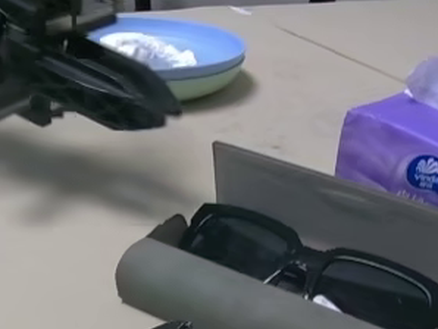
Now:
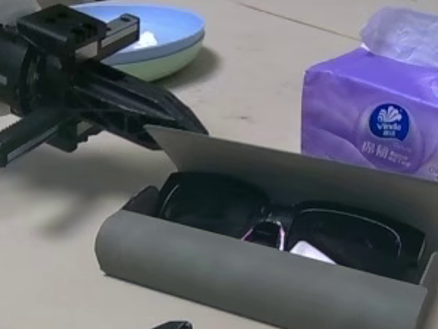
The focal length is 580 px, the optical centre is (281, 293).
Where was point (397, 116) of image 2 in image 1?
[436, 169]
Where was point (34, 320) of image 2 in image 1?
out of view
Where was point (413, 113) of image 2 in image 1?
out of view
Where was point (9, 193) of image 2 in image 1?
[34, 203]
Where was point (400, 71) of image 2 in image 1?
out of view
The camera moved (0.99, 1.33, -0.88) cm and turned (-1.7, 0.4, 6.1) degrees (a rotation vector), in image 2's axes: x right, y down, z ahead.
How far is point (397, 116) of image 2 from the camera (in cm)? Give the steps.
Same point in image 1: (436, 169)
Lens distortion: small
With the camera's turn undone = (436, 169) rotated by (1.7, -0.4, -6.1) degrees = (418, 135)
Shift in x = 418 - 397 = 21 px
Pixels from centre = 418 - 281 = 137 px
Depth = (focal length × move right - pixels from centre × move ahead) / shift = (580 × 0.99 - 137 × (-0.88)) / 21 = (574.2 - (-120.56)) / 21 = 694.76 / 21 = 33.1 cm
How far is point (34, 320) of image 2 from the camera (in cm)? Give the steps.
Same point in image 1: out of view, so can't triangulate
Depth ≈ 25.8 cm
